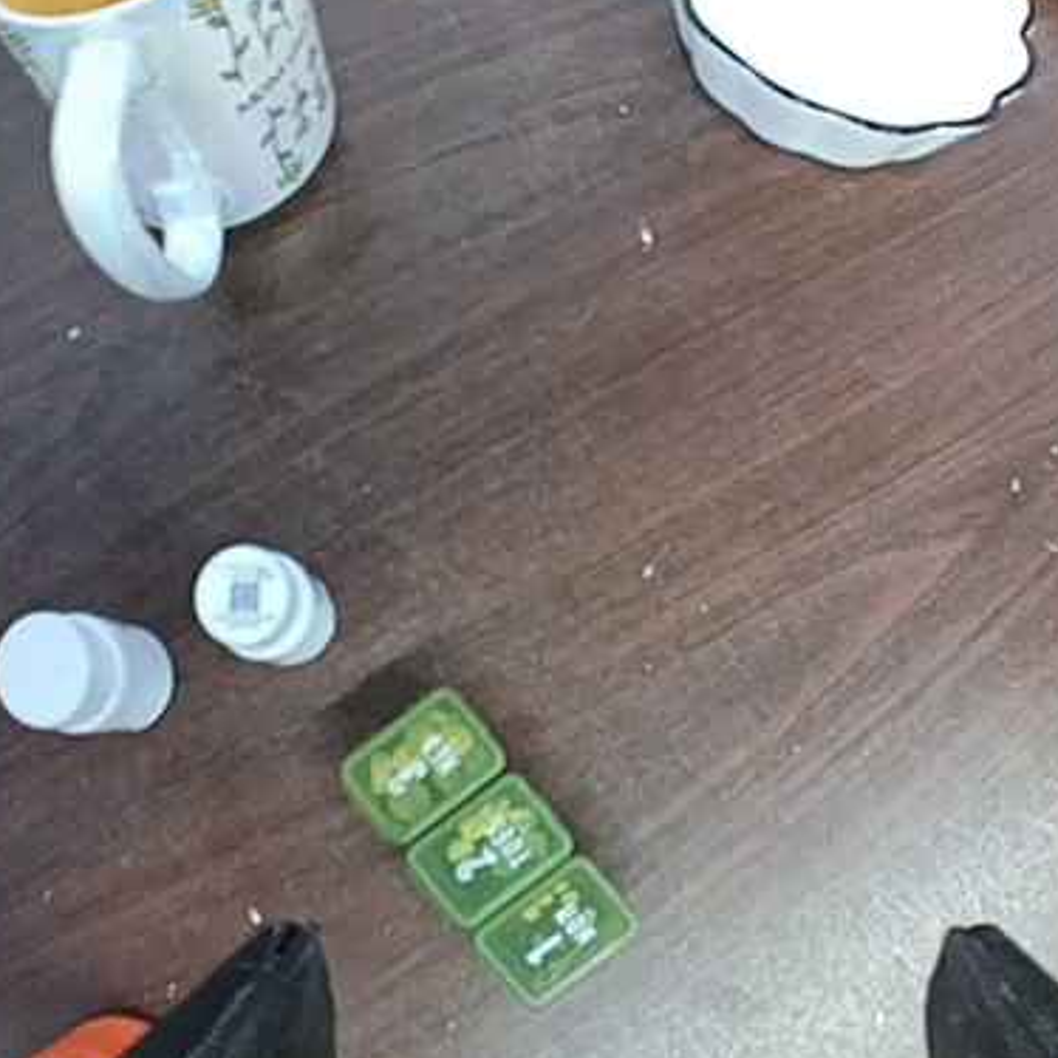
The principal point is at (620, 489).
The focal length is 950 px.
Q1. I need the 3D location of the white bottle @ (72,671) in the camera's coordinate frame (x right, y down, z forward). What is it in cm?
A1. [-13.8, 4.6, 20.9]

